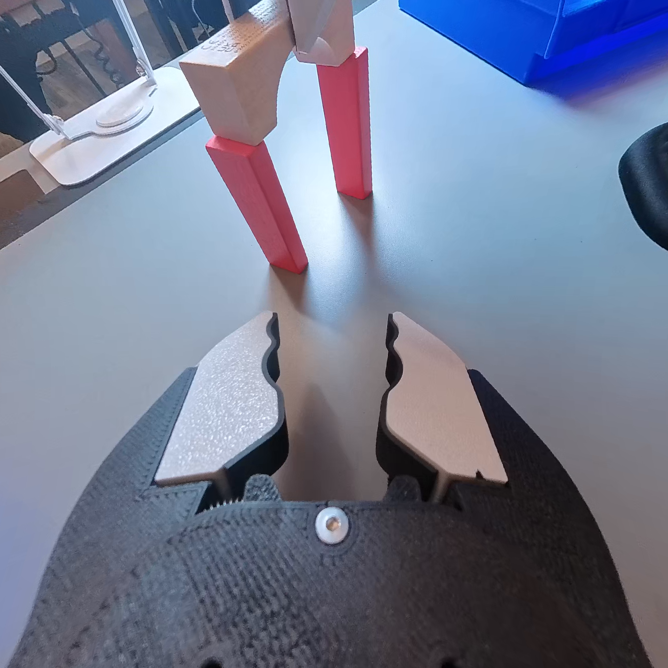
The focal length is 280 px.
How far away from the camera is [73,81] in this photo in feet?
7.77

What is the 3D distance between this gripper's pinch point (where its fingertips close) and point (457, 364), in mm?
68

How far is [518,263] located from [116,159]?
42.0cm

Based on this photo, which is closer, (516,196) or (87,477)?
(87,477)

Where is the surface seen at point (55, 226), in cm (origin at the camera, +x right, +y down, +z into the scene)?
(-28.4, -10.9, 28.5)

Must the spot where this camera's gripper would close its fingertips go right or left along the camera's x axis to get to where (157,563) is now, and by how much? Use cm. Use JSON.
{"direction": "left", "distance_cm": 2.8}

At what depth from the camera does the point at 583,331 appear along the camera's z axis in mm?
161

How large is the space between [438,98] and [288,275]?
24.9 centimetres

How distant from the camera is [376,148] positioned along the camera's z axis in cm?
26.4

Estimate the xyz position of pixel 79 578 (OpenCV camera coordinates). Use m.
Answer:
(-0.042, 0.040, 0.046)

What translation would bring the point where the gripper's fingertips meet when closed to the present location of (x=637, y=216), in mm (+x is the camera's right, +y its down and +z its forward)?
(201, -69, 41)

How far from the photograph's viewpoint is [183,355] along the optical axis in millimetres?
196

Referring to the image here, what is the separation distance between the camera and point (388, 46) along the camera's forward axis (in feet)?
1.14

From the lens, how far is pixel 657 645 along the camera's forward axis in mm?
105

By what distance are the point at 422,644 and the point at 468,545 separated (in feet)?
0.05

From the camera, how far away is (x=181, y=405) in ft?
0.26

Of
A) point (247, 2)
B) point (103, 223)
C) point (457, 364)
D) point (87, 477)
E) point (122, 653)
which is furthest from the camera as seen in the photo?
point (103, 223)

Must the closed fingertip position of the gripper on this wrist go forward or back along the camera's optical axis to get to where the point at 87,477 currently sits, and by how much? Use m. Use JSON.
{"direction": "forward", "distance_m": 0.023}

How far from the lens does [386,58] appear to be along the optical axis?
0.34 metres

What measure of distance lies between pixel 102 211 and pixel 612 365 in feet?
1.42

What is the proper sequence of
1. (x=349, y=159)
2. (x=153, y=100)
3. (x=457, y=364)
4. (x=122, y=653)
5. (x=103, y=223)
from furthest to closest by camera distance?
(x=153, y=100)
(x=103, y=223)
(x=349, y=159)
(x=457, y=364)
(x=122, y=653)

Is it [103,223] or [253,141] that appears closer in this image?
[253,141]

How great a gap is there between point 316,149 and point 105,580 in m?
0.32

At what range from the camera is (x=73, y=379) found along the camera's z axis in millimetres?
200

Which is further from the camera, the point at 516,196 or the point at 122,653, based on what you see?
the point at 516,196

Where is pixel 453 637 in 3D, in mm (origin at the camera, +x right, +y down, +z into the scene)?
(16, 42, 38)

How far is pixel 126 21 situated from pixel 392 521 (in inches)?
21.74
